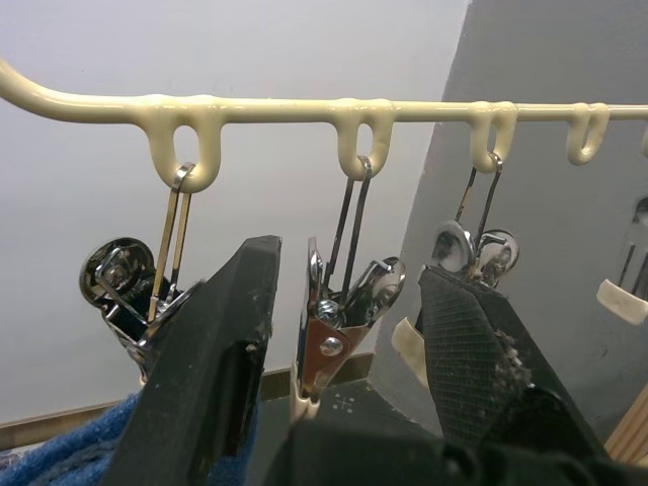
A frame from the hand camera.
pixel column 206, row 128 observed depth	11 centimeters.
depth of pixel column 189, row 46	63 centimeters.
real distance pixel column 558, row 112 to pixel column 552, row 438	16 centimeters.
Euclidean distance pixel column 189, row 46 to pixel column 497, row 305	69 centimeters.
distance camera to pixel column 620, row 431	48 centimeters.
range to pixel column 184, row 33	62 centimeters.
